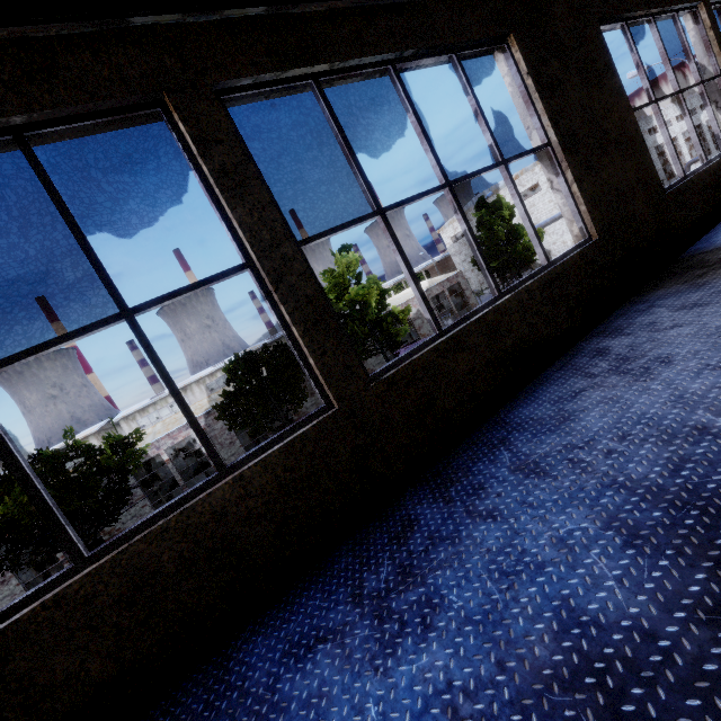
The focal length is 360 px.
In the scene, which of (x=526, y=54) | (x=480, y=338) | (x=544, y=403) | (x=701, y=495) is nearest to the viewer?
(x=701, y=495)

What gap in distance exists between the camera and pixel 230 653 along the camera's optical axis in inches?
89.8

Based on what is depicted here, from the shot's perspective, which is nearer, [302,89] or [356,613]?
[356,613]

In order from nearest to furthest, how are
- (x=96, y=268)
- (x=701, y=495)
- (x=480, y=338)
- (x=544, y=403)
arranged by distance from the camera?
(x=701, y=495) → (x=96, y=268) → (x=544, y=403) → (x=480, y=338)

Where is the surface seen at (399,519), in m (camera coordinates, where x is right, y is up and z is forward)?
(0.29, -1.20, 2.72)

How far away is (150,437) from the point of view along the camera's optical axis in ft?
72.4

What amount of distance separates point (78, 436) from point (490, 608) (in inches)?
1954

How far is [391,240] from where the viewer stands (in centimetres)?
337

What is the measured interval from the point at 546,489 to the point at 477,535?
0.53 meters

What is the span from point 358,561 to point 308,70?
3990 millimetres

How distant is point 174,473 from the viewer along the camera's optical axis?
2108cm

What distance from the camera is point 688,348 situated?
2.93 meters

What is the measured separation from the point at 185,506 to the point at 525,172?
49.3 m

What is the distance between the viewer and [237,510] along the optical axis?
252 centimetres

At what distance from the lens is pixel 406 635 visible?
179 centimetres

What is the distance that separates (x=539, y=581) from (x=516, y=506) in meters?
0.57

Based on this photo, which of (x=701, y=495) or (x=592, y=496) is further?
(x=592, y=496)

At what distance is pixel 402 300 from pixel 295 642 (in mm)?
28820

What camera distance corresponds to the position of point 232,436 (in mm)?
22594

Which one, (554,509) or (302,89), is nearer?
(554,509)

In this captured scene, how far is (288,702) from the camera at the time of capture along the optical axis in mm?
1766

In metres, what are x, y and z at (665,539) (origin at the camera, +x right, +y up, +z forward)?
(1.35, -0.79, 1.59)

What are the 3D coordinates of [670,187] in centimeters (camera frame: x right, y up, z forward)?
(482, 269, 560)
